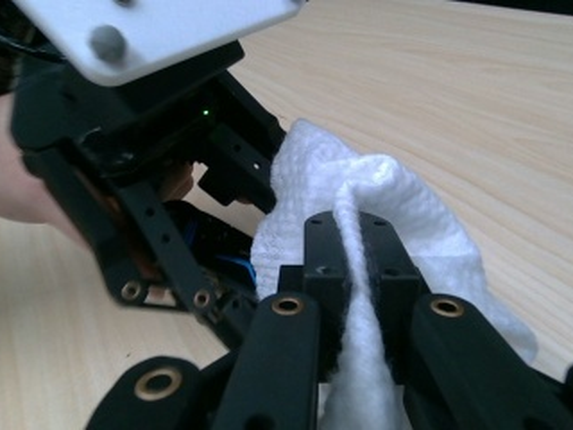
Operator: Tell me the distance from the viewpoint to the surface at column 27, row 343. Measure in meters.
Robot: 0.230 meters
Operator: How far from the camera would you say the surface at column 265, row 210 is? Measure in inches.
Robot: 6.6 inches
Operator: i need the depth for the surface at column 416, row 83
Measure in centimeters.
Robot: 31.8 centimeters
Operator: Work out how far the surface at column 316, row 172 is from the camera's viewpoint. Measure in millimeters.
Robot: 130 millimeters
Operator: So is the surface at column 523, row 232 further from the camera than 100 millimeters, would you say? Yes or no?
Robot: yes
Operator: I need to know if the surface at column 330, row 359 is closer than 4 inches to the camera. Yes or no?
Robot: yes
